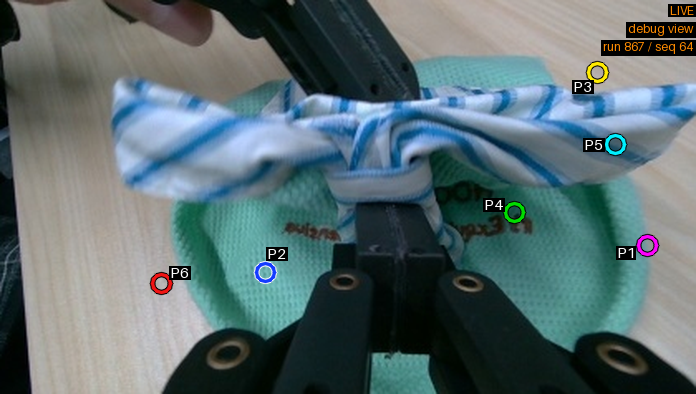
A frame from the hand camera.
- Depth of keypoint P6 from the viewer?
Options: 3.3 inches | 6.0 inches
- 6.0 inches
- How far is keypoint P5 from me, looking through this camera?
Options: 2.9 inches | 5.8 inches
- 2.9 inches
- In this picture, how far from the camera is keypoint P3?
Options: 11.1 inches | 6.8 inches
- 6.8 inches
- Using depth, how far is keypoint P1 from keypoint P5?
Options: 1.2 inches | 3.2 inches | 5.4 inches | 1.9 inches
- 3.2 inches
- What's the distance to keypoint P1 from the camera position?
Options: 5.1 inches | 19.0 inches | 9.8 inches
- 5.1 inches
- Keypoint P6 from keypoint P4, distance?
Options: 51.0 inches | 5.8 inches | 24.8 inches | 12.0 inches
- 5.8 inches
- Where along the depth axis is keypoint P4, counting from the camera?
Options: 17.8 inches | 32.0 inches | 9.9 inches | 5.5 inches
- 5.5 inches
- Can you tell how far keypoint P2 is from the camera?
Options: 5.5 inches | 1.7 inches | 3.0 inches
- 5.5 inches
